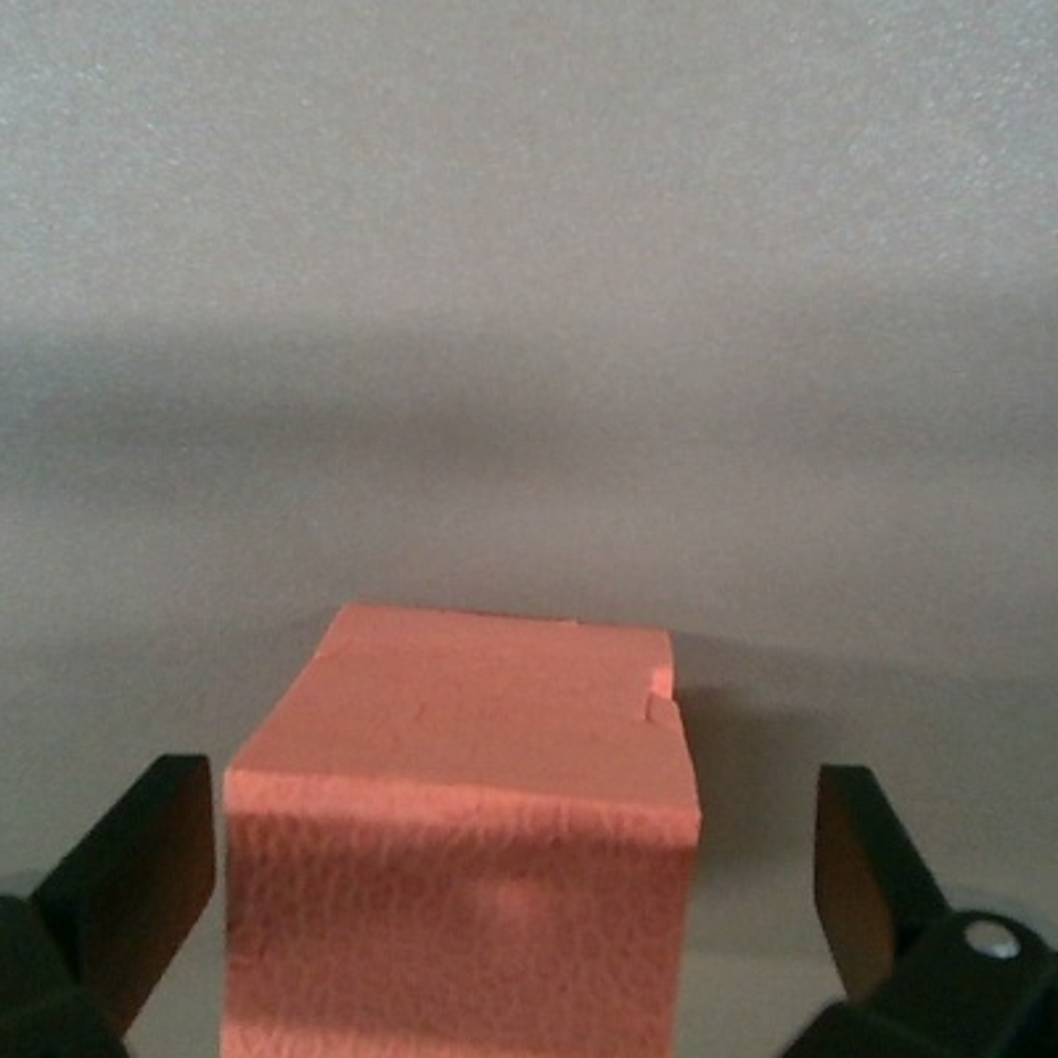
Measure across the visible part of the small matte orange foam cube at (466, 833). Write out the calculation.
True size: about 5.4 cm
Edge pixels: (228, 831), (696, 836)
Size in pixels = sqrt((696 - 228)^2 + (836 - 831)^2) = 468 px
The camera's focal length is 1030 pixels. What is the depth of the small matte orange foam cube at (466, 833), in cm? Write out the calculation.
Distance = focal length * true size / size in pixels = 1030 * 5.4 / 468 = 11.9 cm
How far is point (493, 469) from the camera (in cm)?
17.6
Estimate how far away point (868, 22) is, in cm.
16.1
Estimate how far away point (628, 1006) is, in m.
0.121
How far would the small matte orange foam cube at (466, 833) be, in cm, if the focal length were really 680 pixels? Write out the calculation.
Distance = focal length * true size / size in pixels = 680 * 5.4 / 468 = 7.8 cm
